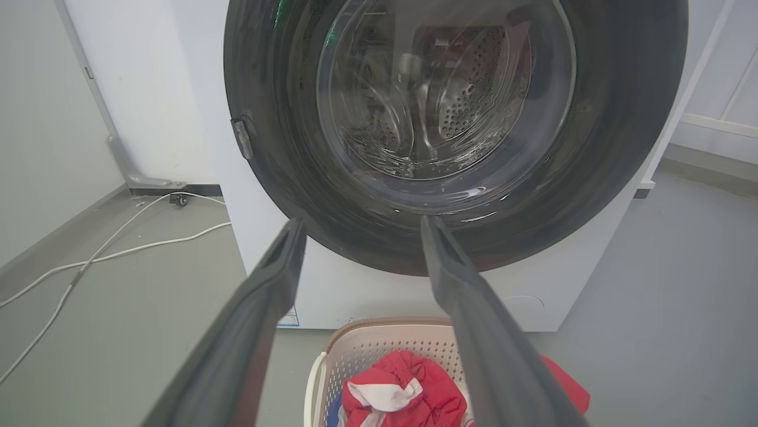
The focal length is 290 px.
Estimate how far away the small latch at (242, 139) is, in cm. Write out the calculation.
Real size ≈ 4.7 cm
Opposite edges: (236, 119), (249, 159)
Apparent size = sqrt((249 - 236)^2 + (159 - 119)^2) = 42 px
Depth = focal length * real size / apparent size = 290 * 4.7 / 42 = 32.5 cm
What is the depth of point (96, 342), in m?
0.601
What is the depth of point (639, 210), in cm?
103.1
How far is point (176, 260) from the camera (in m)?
0.826
